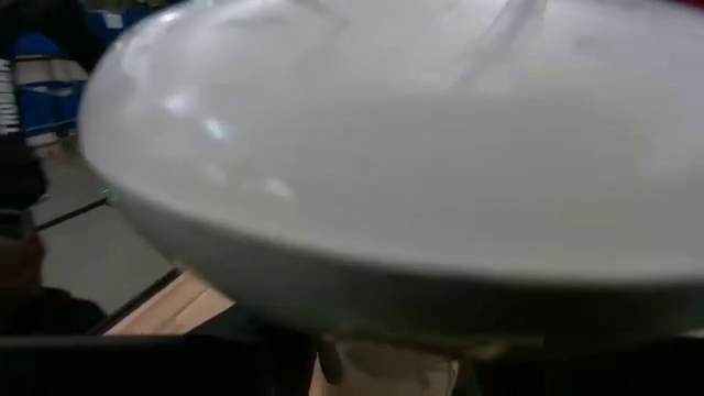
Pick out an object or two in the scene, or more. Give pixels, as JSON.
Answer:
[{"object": "dome", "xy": [384, 165]}]

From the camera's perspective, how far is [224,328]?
6.0 cm

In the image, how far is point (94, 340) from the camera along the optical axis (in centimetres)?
3.4

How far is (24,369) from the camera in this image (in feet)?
0.12
